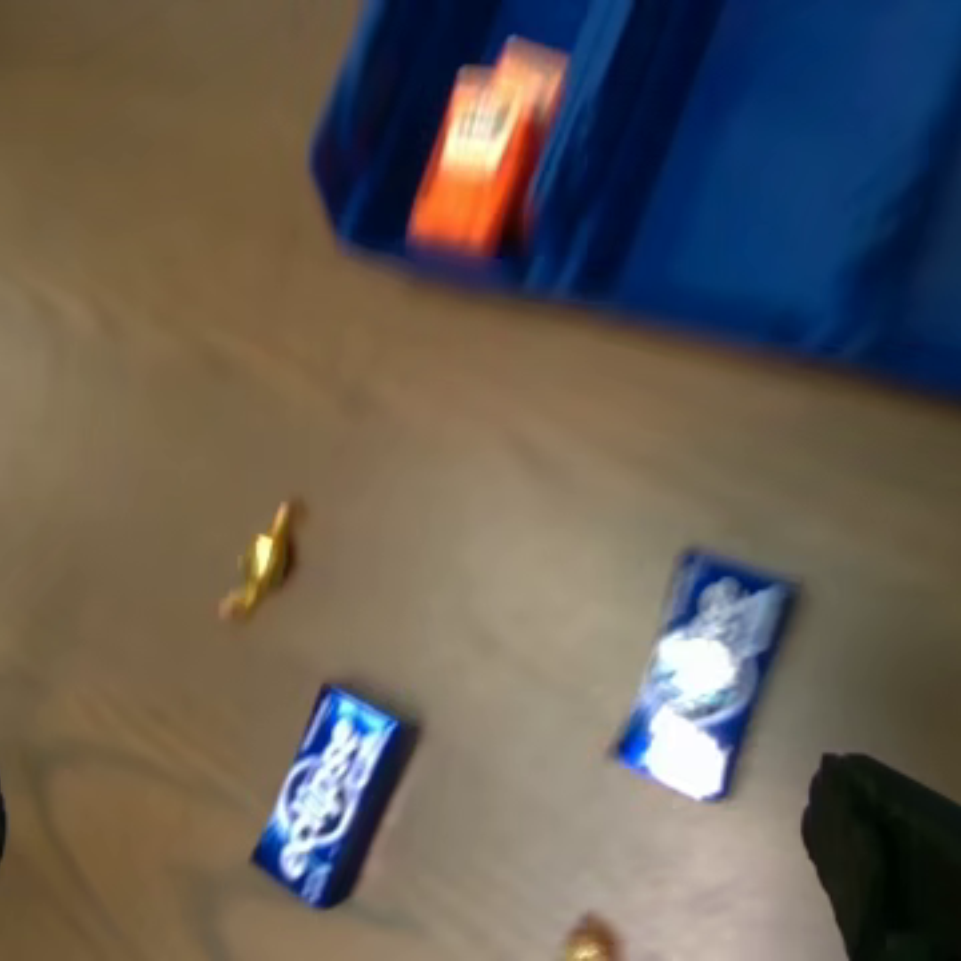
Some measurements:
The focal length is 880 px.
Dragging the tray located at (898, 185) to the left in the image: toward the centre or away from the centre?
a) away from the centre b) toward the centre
b) toward the centre
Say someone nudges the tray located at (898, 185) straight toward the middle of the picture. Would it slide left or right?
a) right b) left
b) left
